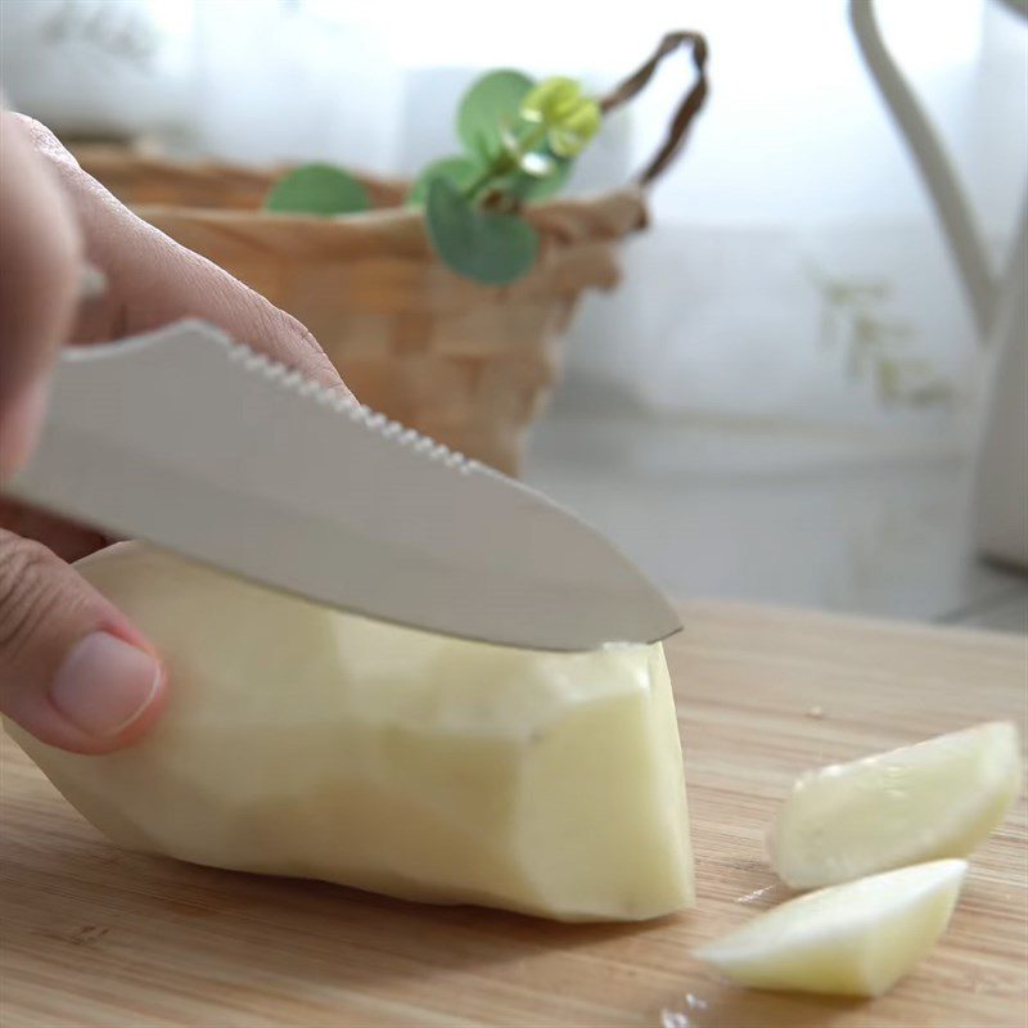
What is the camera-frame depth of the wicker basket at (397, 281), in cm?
53.2
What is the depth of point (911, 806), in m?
0.335
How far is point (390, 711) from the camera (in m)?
0.327
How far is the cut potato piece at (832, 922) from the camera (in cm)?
30.6
